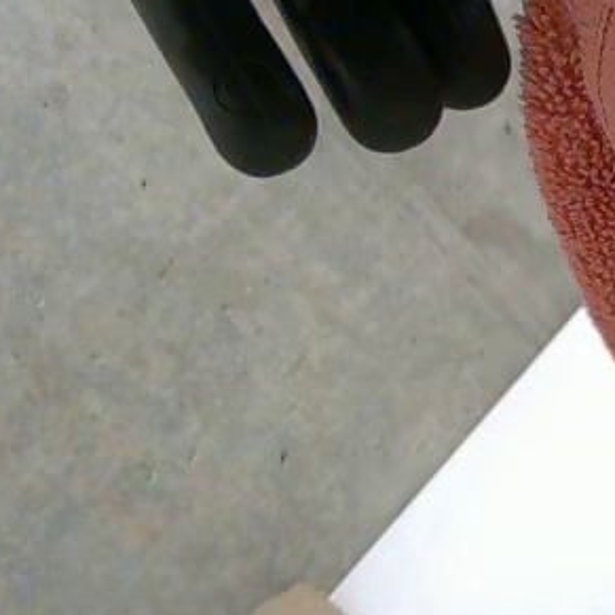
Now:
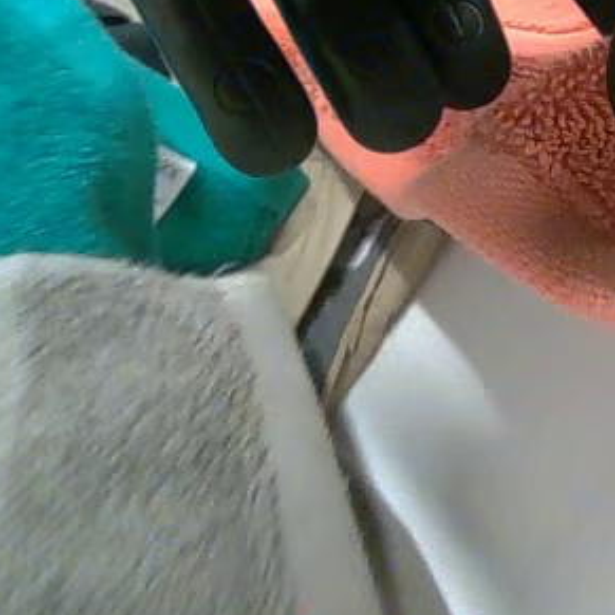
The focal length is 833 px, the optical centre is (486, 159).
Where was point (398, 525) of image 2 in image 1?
out of view
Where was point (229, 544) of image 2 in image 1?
out of view
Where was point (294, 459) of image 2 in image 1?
out of view
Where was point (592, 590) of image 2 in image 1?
out of view
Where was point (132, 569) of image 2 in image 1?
out of view
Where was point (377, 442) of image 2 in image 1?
out of view
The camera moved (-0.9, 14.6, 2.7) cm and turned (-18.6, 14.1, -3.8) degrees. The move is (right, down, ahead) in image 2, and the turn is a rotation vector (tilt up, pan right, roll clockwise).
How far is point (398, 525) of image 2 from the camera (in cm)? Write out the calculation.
In image 1: out of view, so can't triangulate
Estimated depth ≈ 21.0 cm
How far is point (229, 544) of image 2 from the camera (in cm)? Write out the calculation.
In image 1: out of view, so can't triangulate
Estimated depth ≈ 16.4 cm
